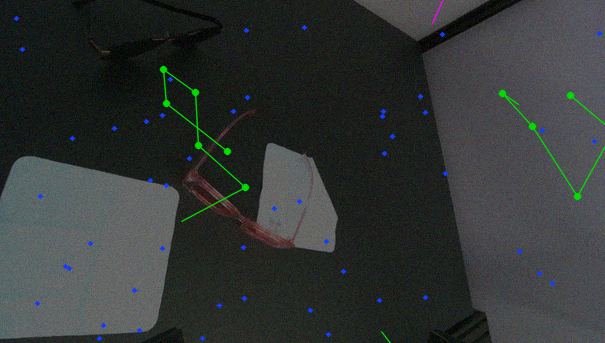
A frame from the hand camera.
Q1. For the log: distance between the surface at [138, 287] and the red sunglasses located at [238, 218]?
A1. 11.5 cm

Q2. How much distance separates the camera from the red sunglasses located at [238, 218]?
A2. 34.3 cm

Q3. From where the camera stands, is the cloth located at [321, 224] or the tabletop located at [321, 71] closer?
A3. the cloth

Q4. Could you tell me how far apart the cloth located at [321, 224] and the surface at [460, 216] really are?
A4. 51.1 cm

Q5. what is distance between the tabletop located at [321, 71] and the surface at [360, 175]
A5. 19.3 cm

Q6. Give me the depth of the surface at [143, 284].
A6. 29.0 cm

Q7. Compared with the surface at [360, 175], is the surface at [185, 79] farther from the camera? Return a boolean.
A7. false

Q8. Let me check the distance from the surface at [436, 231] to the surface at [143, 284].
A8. 59.0 cm

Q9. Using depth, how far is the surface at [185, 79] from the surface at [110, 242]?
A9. 19.8 cm

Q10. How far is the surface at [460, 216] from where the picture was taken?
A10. 80.0 cm

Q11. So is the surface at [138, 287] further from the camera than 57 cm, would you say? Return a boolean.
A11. false

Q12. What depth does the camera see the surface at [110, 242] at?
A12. 28.1 cm

